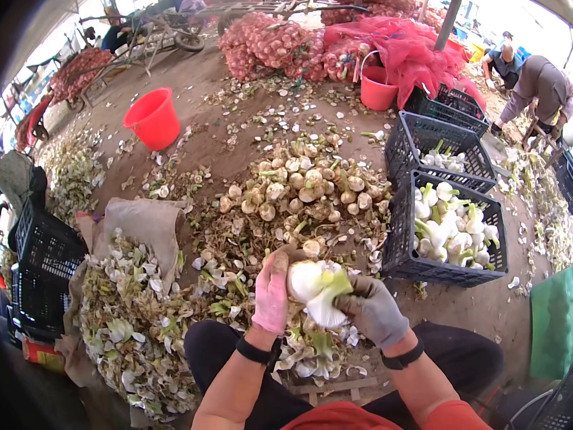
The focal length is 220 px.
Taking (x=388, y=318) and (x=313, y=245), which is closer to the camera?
(x=388, y=318)

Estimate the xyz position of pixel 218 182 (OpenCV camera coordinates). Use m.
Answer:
(-0.299, -0.140, 0.925)

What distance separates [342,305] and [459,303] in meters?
0.734

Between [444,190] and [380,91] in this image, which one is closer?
[444,190]

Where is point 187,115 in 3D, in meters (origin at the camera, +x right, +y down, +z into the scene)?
(-0.631, -0.607, 1.169)

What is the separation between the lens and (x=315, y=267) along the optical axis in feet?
1.005

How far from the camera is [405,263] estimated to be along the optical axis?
0.536 meters

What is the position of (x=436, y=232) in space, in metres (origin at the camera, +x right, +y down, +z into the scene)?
(0.411, 0.050, 0.504)

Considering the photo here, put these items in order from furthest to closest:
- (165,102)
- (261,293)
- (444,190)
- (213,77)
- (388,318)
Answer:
1. (213,77)
2. (165,102)
3. (444,190)
4. (261,293)
5. (388,318)

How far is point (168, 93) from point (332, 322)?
1193 millimetres

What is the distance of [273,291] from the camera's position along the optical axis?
0.292 metres

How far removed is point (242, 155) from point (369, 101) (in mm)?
773

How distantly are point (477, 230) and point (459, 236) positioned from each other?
0.109 meters

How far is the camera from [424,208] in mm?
564

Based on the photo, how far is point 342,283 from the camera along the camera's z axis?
0.268m

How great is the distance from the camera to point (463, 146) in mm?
793

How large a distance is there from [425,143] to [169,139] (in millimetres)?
1319

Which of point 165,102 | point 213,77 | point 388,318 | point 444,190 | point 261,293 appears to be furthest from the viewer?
point 213,77

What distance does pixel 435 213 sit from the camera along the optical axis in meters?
0.596

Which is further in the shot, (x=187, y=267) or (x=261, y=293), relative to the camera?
(x=187, y=267)

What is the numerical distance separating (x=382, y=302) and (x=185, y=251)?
0.765 meters

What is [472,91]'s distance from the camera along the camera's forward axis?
0.879 meters

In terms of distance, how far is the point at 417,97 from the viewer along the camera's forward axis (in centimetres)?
95.1
